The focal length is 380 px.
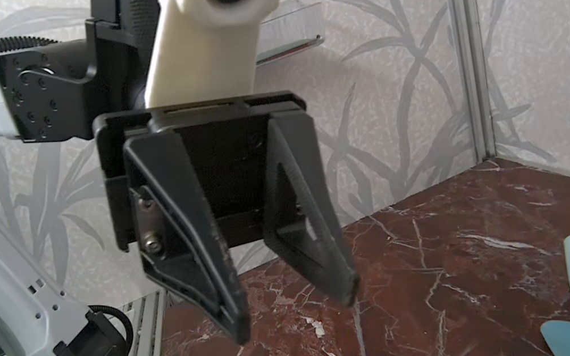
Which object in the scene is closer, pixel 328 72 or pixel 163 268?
pixel 163 268

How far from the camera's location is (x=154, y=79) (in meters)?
0.163

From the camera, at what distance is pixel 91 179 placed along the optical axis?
684 mm

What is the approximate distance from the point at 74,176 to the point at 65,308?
1.124 ft

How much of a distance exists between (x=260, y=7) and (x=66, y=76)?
15.4cm

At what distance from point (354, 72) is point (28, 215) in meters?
0.667

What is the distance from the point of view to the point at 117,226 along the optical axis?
175 millimetres

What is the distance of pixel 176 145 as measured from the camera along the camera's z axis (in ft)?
0.480

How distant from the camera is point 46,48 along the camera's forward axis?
244mm

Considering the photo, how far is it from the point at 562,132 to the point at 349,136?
353 mm

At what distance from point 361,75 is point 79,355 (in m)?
0.649

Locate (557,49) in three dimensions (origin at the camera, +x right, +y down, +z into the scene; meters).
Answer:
(0.423, -0.188, 0.655)

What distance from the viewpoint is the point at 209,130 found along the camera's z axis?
0.165 metres

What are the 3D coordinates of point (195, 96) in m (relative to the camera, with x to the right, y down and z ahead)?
(-0.043, -0.035, 0.177)

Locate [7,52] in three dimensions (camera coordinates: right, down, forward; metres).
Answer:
(-0.183, -0.077, 0.241)

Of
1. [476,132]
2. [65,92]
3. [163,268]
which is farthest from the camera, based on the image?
[476,132]

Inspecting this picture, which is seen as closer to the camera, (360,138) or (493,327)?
(493,327)

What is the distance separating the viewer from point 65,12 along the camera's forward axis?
61.6 cm

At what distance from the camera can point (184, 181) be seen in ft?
0.450

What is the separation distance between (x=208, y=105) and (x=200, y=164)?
0.089 feet

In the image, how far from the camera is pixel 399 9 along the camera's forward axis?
0.766m

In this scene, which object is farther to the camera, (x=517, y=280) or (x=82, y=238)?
(x=82, y=238)

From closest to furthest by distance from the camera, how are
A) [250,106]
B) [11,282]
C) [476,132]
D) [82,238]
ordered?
[250,106] → [11,282] → [82,238] → [476,132]
